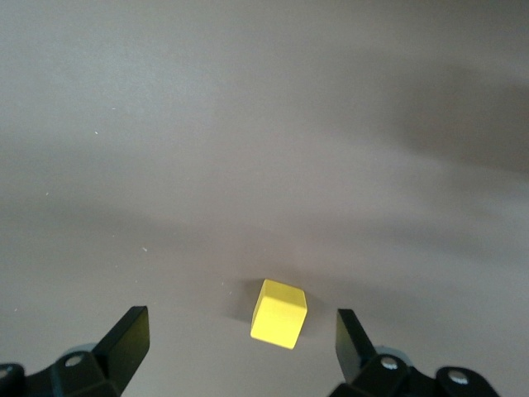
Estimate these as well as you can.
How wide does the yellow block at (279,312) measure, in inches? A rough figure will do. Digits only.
2
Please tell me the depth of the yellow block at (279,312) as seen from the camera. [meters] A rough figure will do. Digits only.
0.33
